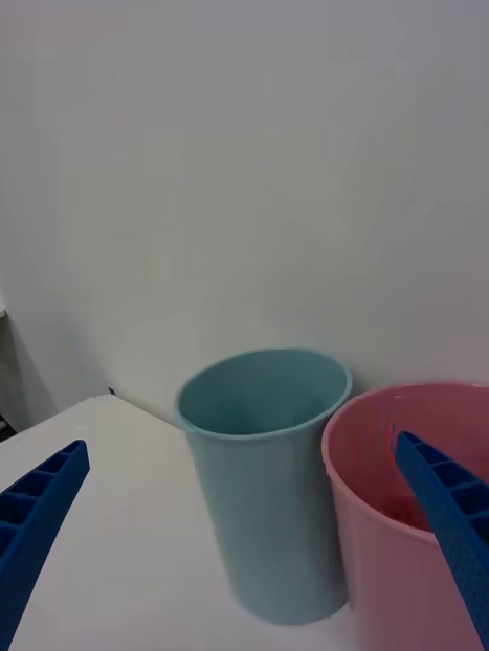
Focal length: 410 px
| the pink bin seen at (380,538) camera depth (m) | 0.226 |
| front-most of the light blue bin seen at (264,496), the point at (454,19) | point at (454,19) |
| the point at (349,52) distance to camera (m) | 0.321 |
| the point at (57,374) depth estimate (m) | 1.188 |
| the point at (349,52) ↔ the pink bin seen at (380,538) distance (m) | 0.345 |
| the point at (444,633) compared to the point at (130,438), nearer | point at (444,633) |
| depth reading for the point at (251,424) (m) | 0.463 |
| the point at (399,178) depth (from camera) (m) | 0.326 |
